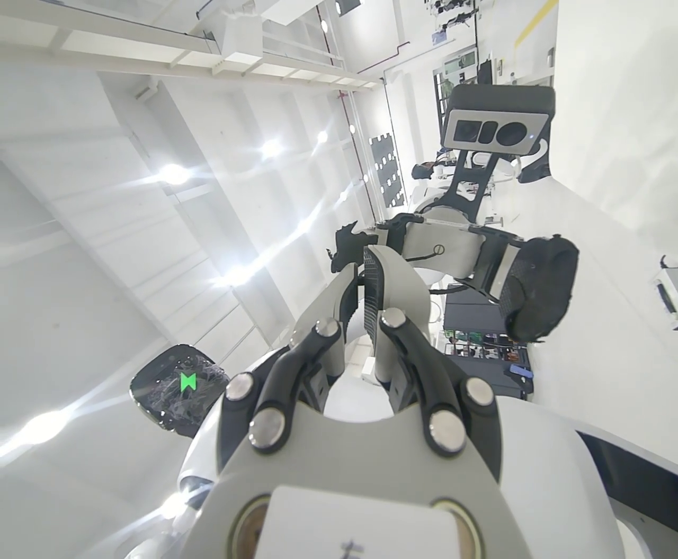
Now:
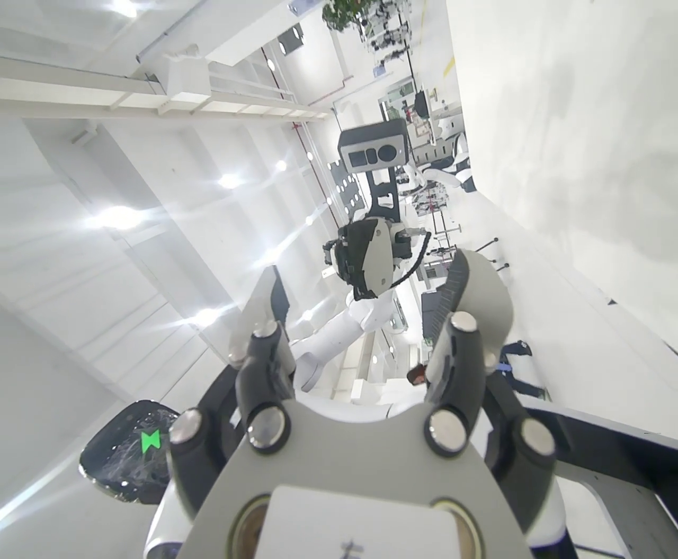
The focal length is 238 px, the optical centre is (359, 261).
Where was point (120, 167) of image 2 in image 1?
[175, 125]
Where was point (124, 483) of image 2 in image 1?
[162, 412]
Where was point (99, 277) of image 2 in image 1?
[152, 227]
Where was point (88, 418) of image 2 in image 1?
[136, 348]
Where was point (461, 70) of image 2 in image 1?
[564, 28]
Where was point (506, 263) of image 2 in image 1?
hidden
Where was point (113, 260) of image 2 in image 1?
[165, 213]
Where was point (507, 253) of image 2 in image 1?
hidden
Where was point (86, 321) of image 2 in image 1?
[139, 264]
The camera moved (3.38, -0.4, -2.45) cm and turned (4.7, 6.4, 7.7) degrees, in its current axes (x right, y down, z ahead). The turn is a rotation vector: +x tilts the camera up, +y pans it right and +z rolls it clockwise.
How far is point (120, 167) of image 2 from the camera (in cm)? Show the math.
Match in image 1: (175, 125)
Lens distortion: small
Corrected for the turn = (175, 125) rotated by (-4.7, -6.4, -7.7) degrees = (120, 166)
Parallax in y = 166 - 167 = -1 px, too small to triangulate
Depth: about 417.6 cm
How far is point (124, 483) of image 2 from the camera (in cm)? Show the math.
Match in image 1: (162, 412)
Lens distortion: small
Corrected for the turn = (162, 412) rotated by (-4.7, -6.4, -7.7) degrees = (125, 492)
Parallax in y = 492 - 483 = 9 px, too small to triangulate
Depth: about 46.4 cm
